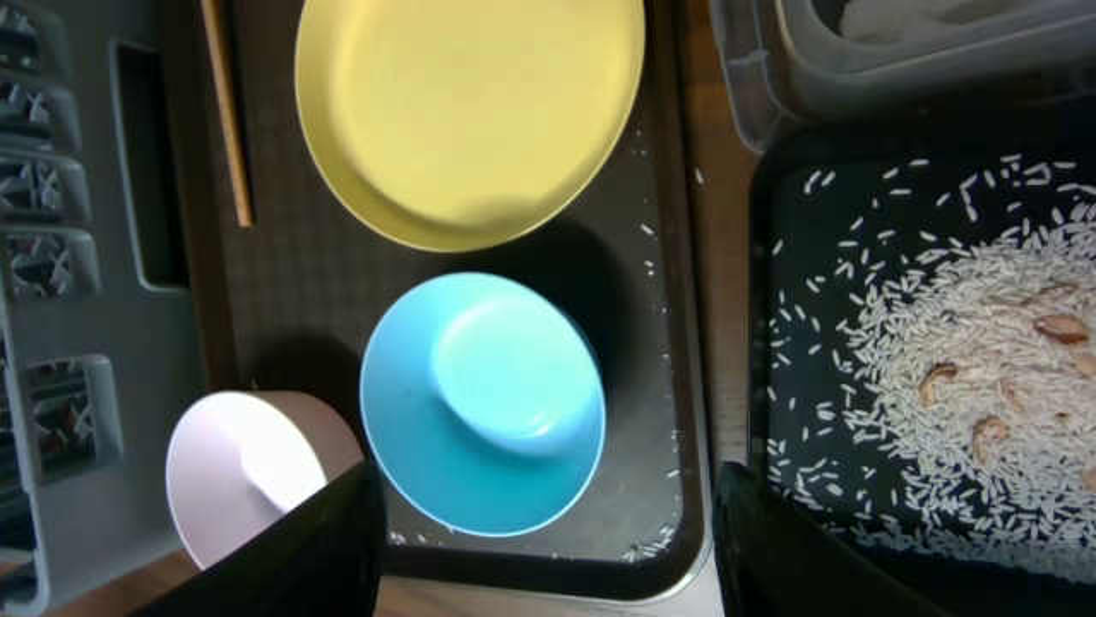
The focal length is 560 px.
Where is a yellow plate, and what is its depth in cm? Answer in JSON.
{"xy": [466, 95], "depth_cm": 27.9}
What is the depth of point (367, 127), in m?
0.30
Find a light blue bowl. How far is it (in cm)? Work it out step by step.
Pixel: (482, 384)
Edge pixels: (482, 275), (482, 535)
Size in pixels = 535 − 275 = 260 px
Actual size ≈ 12.4 cm
Depth = focal length × actual size ÷ size in pixels = 560 × 12.4 ÷ 260 = 26.7 cm
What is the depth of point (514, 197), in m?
0.28
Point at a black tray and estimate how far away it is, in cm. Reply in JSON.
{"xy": [298, 280], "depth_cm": 32.9}
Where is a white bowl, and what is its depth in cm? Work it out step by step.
Pixel: (264, 444)
Edge pixels: (171, 508), (320, 401)
Size in pixels = √((320 − 171)² + (508 − 401)²) = 183 px
Actual size ≈ 10.7 cm
Depth = focal length × actual size ÷ size in pixels = 560 × 10.7 ÷ 183 = 32.7 cm
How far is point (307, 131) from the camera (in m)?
0.29
